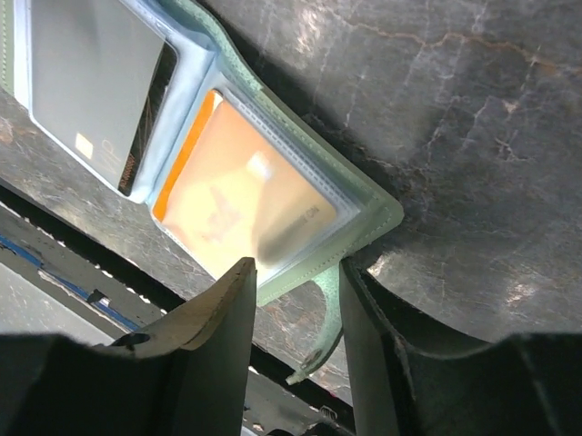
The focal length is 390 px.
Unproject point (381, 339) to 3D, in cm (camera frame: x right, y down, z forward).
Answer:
(1.7, 2.3, 7.4)

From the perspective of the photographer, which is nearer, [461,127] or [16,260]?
[461,127]

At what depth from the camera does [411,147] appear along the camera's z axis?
0.111 m

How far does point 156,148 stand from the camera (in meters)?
0.146

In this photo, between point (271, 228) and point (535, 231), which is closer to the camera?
point (535, 231)

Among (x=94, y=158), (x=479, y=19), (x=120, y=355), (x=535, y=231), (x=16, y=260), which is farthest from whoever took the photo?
(x=16, y=260)

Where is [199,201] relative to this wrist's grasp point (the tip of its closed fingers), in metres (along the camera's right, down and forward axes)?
(-0.039, -0.024, 0.006)

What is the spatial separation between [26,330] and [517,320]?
61.0 centimetres

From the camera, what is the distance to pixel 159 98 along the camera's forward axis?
12.9 centimetres

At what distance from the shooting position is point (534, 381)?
0.031m

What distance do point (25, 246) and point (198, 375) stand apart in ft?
1.076

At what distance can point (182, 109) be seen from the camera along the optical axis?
0.130 m

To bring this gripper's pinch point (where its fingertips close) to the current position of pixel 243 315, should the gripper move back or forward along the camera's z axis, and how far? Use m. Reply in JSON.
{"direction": "back", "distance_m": 0.037}

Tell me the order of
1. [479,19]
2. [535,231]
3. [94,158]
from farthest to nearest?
[94,158], [535,231], [479,19]

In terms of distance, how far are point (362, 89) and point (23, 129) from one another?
0.192m

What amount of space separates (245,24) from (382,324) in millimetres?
90

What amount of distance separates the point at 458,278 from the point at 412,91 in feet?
0.221

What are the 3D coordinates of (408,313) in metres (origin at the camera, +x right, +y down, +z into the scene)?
(0.027, 0.022, 0.090)

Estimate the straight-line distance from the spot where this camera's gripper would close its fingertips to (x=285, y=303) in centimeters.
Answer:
5.2

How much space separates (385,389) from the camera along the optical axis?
0.069m

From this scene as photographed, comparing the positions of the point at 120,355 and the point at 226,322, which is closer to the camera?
the point at 120,355

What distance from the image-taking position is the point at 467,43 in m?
0.089

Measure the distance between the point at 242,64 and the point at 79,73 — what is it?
0.068 metres

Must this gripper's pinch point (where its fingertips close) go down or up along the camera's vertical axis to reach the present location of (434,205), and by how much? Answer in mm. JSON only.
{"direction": "up", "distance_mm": 21}

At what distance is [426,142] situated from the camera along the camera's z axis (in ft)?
0.355

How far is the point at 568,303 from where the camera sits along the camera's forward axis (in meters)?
0.118

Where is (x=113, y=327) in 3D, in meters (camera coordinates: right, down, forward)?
(-0.151, 0.093, 0.336)
